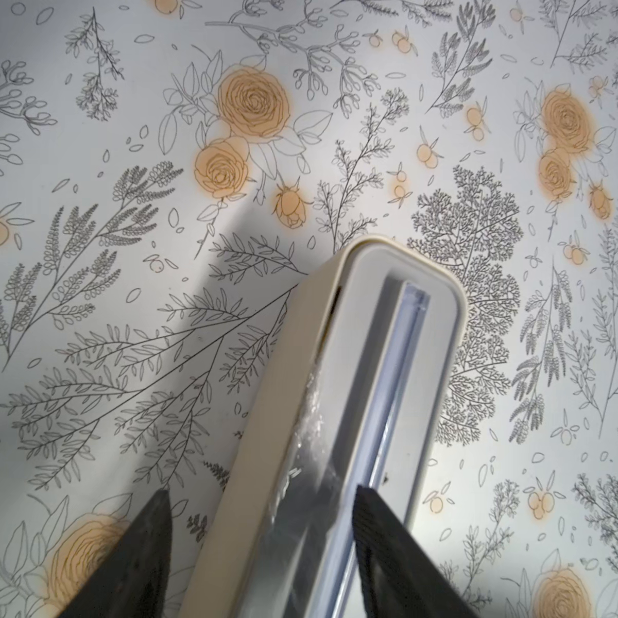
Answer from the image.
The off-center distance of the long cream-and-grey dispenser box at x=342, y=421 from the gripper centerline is 0.026 meters right.
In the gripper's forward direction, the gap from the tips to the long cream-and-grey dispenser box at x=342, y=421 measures 0.022 meters.
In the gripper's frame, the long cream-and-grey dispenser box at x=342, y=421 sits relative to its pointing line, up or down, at 0.007 meters up.
